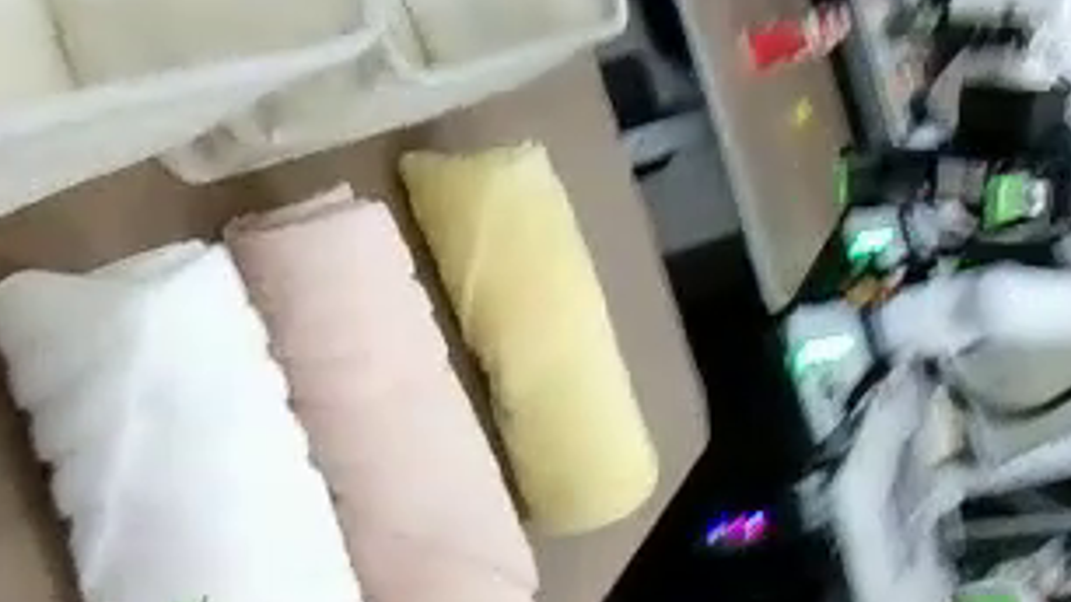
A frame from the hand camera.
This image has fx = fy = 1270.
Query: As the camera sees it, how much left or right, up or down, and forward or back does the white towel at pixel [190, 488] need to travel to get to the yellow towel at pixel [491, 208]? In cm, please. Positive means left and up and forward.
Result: (-7.5, +10.0, +27.6)
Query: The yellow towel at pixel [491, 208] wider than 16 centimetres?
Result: No
